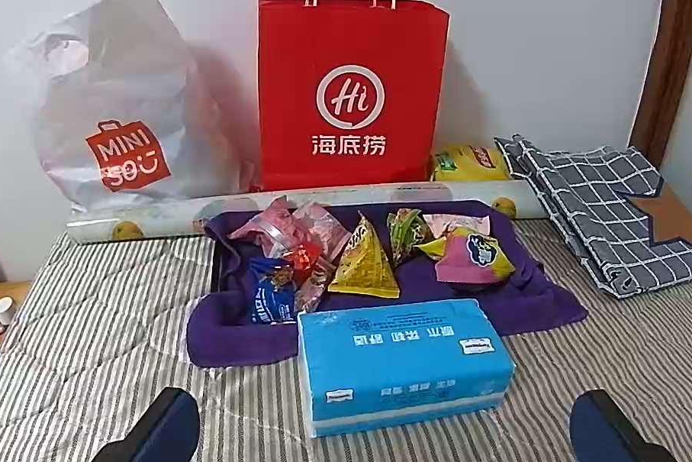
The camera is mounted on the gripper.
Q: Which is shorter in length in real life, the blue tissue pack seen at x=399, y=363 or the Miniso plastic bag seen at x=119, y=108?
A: blue tissue pack
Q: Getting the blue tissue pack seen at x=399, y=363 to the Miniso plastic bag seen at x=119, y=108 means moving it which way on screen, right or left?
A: left
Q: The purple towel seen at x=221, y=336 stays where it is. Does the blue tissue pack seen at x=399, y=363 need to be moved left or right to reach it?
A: left
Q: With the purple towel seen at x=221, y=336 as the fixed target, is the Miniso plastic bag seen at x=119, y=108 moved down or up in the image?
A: down
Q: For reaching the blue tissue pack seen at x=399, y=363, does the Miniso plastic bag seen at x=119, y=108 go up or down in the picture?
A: down
